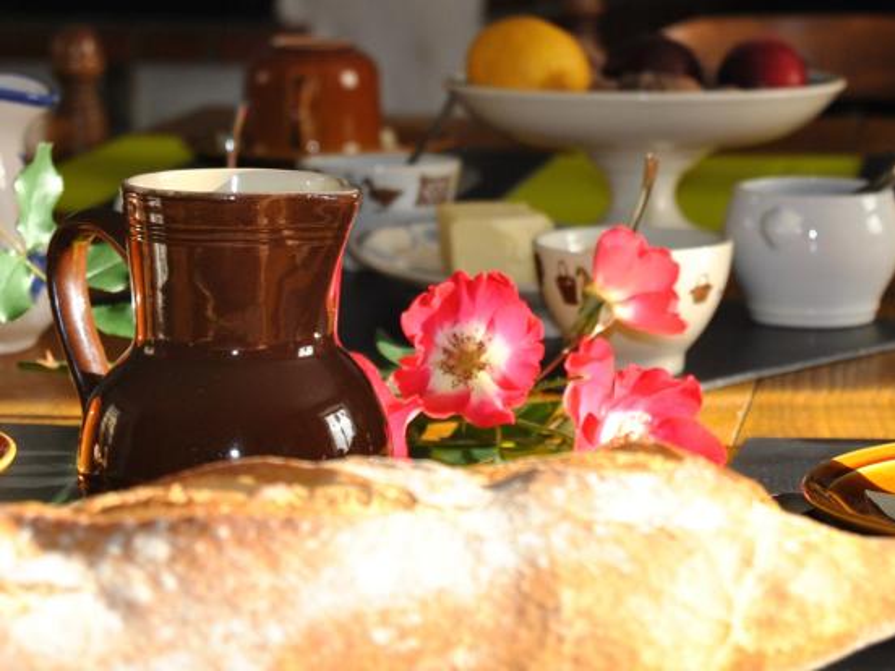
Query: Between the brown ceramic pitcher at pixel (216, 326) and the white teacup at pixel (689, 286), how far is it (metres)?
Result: 0.46 meters
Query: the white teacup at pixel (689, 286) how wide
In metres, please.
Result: 0.10 meters
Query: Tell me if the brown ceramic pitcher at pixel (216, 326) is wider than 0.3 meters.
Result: no
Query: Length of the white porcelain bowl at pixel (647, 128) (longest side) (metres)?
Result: 0.24 meters
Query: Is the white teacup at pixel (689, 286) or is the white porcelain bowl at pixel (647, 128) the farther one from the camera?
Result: the white porcelain bowl
